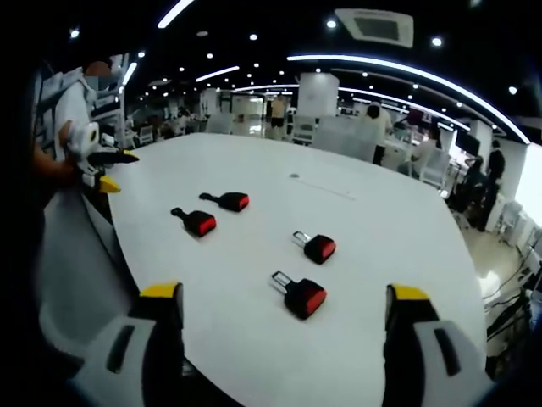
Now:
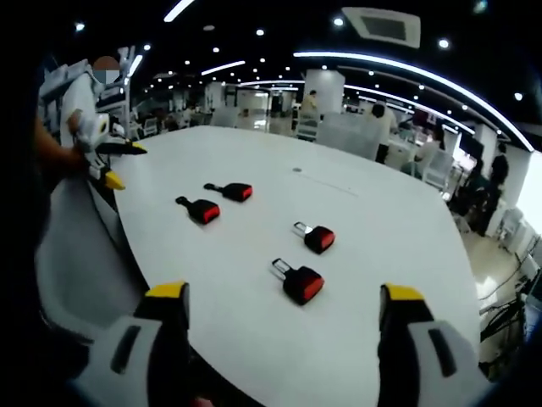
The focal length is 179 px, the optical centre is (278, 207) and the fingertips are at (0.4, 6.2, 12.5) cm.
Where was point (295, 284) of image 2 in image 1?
[297, 298]
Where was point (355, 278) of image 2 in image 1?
[358, 287]
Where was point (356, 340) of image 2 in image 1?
[360, 350]
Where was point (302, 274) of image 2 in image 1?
[304, 287]
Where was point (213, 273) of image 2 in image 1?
[211, 287]
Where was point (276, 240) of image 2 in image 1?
[275, 250]
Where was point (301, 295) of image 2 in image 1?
[304, 309]
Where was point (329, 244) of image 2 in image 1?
[330, 253]
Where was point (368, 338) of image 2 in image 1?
[373, 346]
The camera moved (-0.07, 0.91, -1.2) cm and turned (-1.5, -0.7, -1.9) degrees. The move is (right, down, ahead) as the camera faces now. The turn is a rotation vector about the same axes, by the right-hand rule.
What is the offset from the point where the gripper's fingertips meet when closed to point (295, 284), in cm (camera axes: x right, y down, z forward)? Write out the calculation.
In image 1: (297, 298)
Lens distortion: small
Without the rotation = (297, 298) rotated by (1.5, 0.7, 1.9) degrees = (296, 293)
Parallax in y = 293 − 284 = 9 px, too small to triangulate
Depth by eye ≈ 23.7 cm
Right of the camera ≈ 2.5 cm
Down from the camera ≈ 10.9 cm
From the fingertips = (right, down, depth) − fingertips = (2.5, 10.9, 23.7) − (0.4, 6.2, 12.5) = (2.1, 4.7, 11.2) cm
Would closing now pinch that exact spot? no
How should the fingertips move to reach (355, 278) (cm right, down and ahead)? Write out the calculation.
In image 1: (358, 287)
Lens distortion: too large to triangulate
Depth by eye ≈ 27.4 cm
Right of the camera ≈ 13.5 cm
Down from the camera ≈ 12.4 cm
From the fingertips = (right, down, depth) − fingertips = (13.5, 12.4, 27.4) − (0.4, 6.2, 12.5) = (13.1, 6.2, 14.9) cm
Would closing now pinch that exact spot? no
